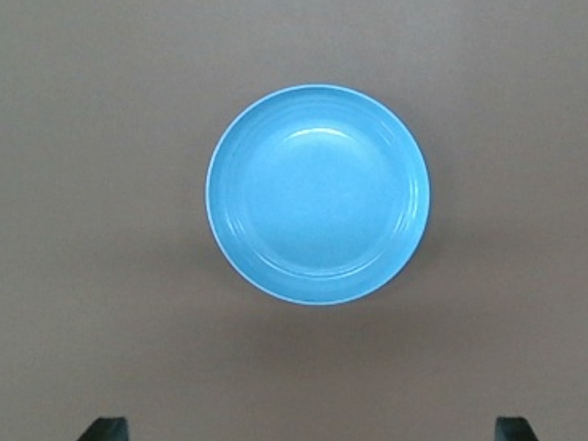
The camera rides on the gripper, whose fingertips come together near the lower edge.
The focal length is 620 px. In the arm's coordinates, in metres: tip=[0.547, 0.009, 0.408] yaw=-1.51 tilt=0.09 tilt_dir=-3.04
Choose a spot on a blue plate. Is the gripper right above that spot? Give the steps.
Blue plate: at (318, 185)
Spot straight below the gripper: (340, 187)
Offset right in the image: about -0.021 m
Offset up in the image: about 0.002 m
Image right, in the arm's axes = (cos(yaw), sin(yaw)) = (cos(-1.51), sin(-1.51)) = (0.061, -0.998)
Image up, in the arm's axes = (-sin(yaw), cos(yaw)) = (0.998, 0.061)
Move = offset right * image right + offset up * image up = -0.021 * (0.061, -0.998) + 0.002 * (0.998, 0.061) = (0.001, 0.021) m
Goal = tip + move = (0.547, 0.009) + (0.001, 0.021) = (0.548, 0.030) m
Distance to move = sqrt(0.001^2 + 0.021^2) = 0.021 m
Lined up (within 0.02 m)? 0.021 >= 0.02, so no
